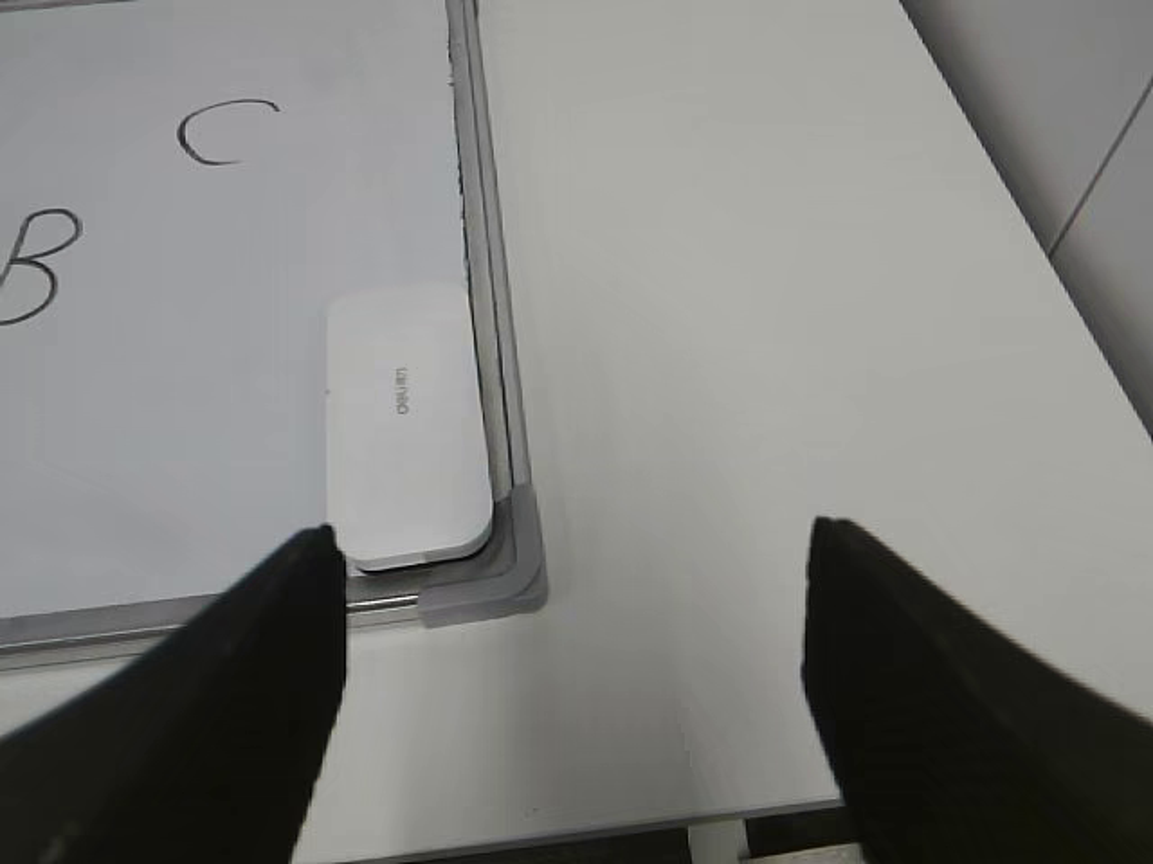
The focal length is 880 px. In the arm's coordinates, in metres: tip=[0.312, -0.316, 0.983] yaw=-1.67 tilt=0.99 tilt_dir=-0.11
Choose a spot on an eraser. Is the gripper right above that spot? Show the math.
Eraser: at (406, 431)
Spot straight below the gripper: (556, 812)
Gap right in the picture ≈ -0.060 m
Gap up in the picture ≈ 0.142 m
Picture right, in the arm's axes = (cos(yaw), sin(yaw)) = (cos(-1.67), sin(-1.67)) = (-0.099, -0.995)
Picture up, in the arm's axes = (-sin(yaw), cos(yaw)) = (0.995, -0.099)
Move = gap right * picture right + gap up * picture up = -0.060 * (-0.099, -0.995) + 0.142 * (0.995, -0.099) = (0.147, 0.046) m
New position = tip + move = (0.312, -0.316) + (0.147, 0.046) = (0.459, -0.270) m
Length of the move = sqrt(0.147^2 + 0.046^2) = 0.154 m
Lined up (within 0.02 m)? 0.154 >= 0.02, so no
